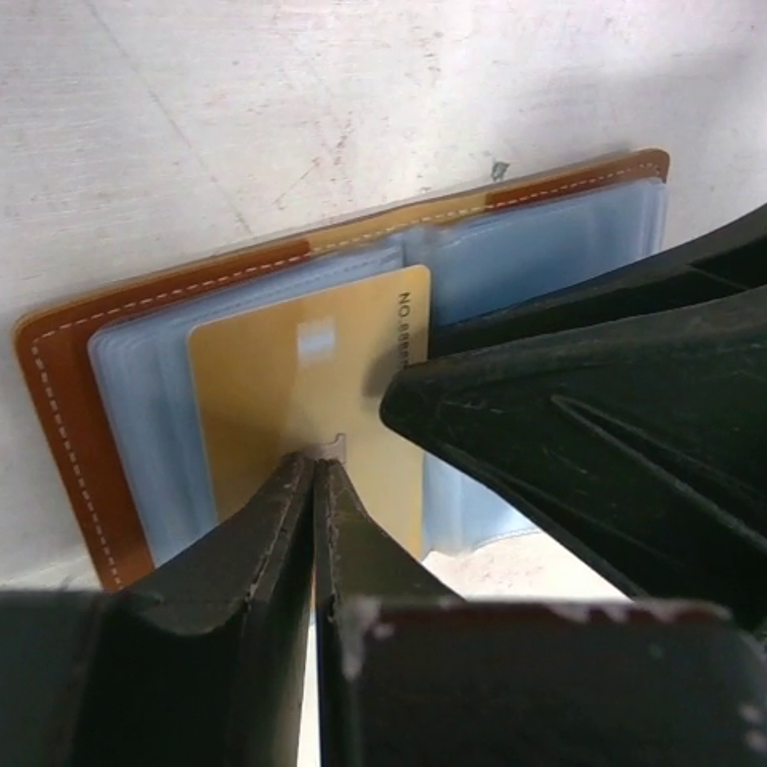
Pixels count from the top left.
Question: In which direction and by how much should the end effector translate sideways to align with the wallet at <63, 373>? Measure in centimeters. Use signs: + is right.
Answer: -4.4

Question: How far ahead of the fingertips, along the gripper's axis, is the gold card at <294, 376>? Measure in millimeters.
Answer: 11

